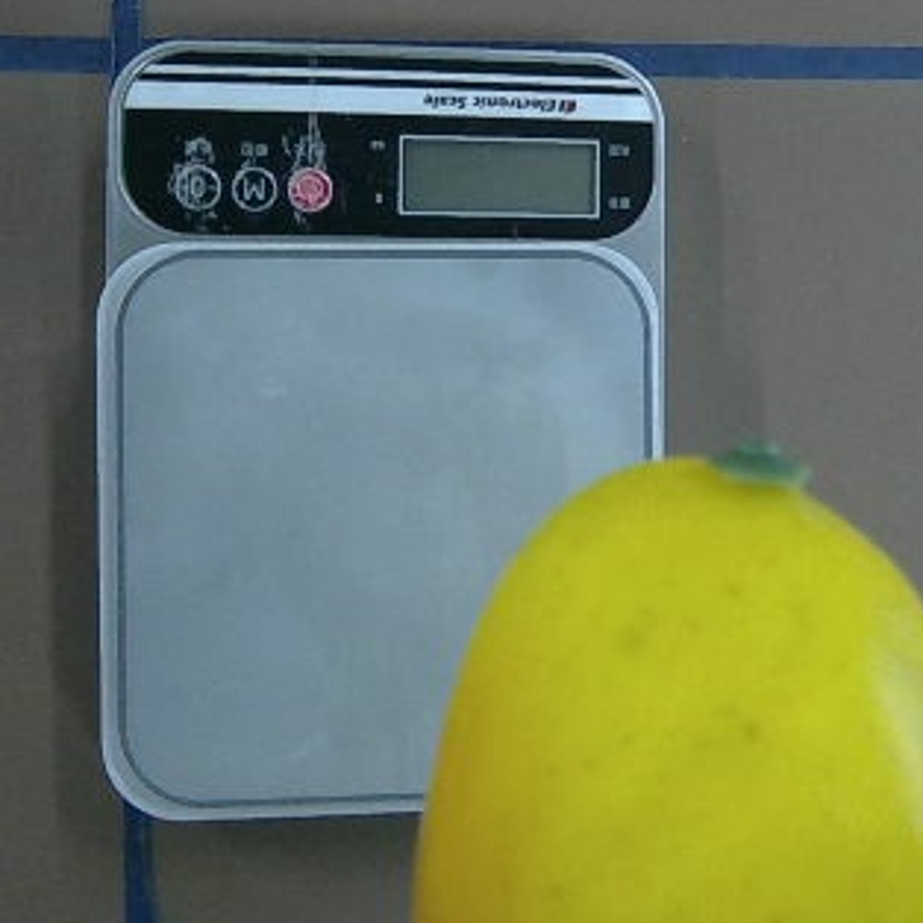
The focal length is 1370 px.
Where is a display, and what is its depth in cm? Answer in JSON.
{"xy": [489, 177], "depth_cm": 36.5}
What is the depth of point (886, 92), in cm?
40.1
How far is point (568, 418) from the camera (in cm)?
35.6
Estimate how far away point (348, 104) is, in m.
0.361
